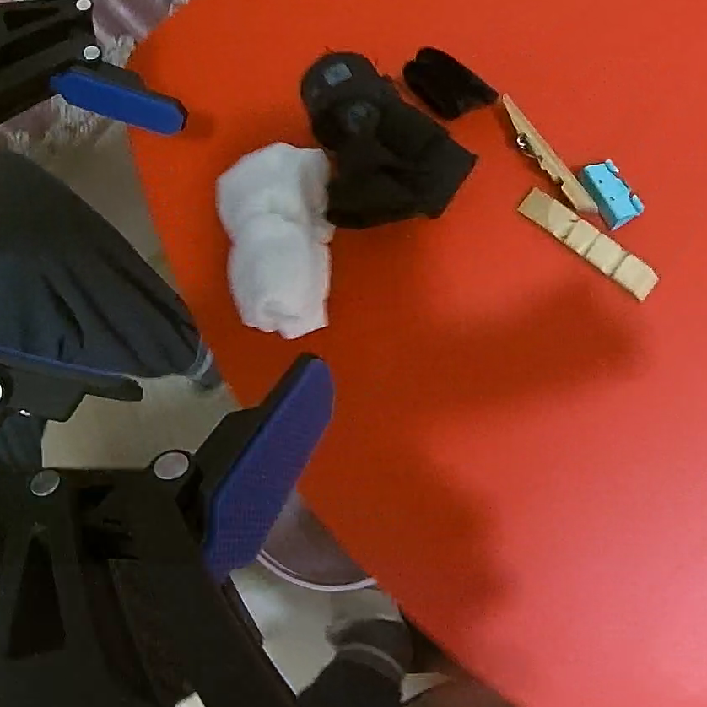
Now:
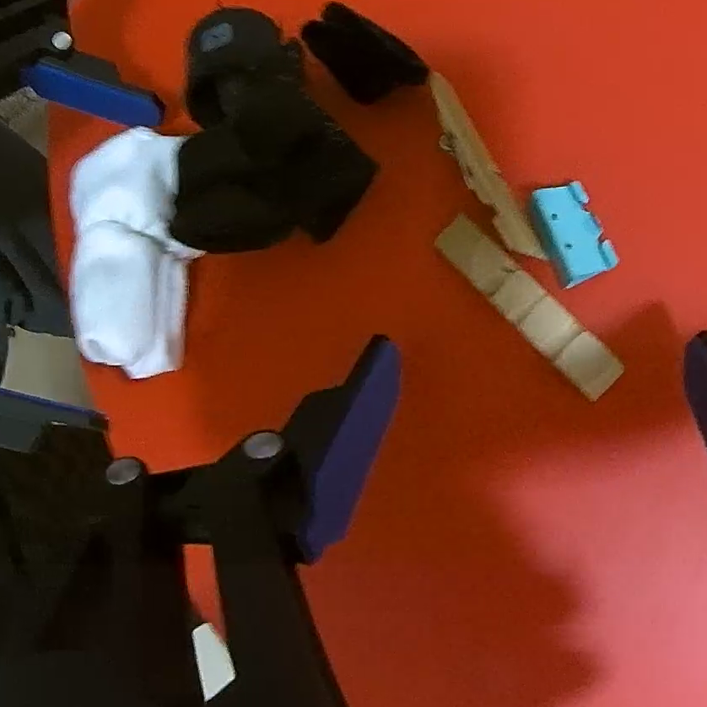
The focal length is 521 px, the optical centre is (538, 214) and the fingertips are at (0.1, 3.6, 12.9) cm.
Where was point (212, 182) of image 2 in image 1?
[371, 176]
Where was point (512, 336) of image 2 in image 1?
[581, 262]
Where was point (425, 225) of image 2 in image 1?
[509, 197]
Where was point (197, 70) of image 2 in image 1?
[325, 98]
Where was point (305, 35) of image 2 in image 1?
[405, 71]
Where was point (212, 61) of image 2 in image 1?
[338, 91]
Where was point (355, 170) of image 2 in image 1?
[466, 160]
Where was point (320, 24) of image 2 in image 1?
[415, 62]
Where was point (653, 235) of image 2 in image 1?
[669, 190]
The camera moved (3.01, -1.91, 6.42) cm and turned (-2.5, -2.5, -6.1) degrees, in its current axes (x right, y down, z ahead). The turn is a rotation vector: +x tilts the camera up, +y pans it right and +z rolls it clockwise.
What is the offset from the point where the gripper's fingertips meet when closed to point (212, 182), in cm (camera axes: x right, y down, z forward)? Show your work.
Match in image 1: (371, 176)
Lens distortion: too large to triangulate
Depth: about 11.1 cm
Right of the camera: about -8.1 cm
Down from the camera: about -0.8 cm
From the fingertips = (right, down, depth) - fingertips = (-8.1, -0.8, 11.1) - (0.1, 3.6, 12.9) = (-8.2, -4.4, -1.8) cm
Would closing now pinch that exact spot? no
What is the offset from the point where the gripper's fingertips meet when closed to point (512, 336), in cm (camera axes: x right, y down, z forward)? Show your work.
Match in image 1: (581, 262)
Lens distortion: small
Without the rotation = (581, 262) rotated by (2.5, 2.5, 6.1) degrees = (600, 245)
Disparity in y = 245 - 336 = -91 px
Pixels from centre = 245 - 214 = 31 px
Depth = (focal length * move down - pixels from centre * move ahead) / disparity = (521 * (-1.91) - 31 * 6.42) / (-91) = (-995.11 - 199.02) / (-91) = -1194.13 / (-91) = 13.1 cm
Right of the camera = (x - centre x) * depth / focal length = (512 - 538) * 13.1 / 521 = -0.7 cm
Down from the camera = (y - centre y) * depth / focal length = (336 - 214) * 13.1 / 521 = 3.1 cm
From the fingertips = (right, down, depth) - fingertips = (-0.7, 3.1, 13.1) - (0.1, 3.6, 12.9) = (-0.8, -0.5, 0.2) cm
Would closing now pinch that exact spot? yes
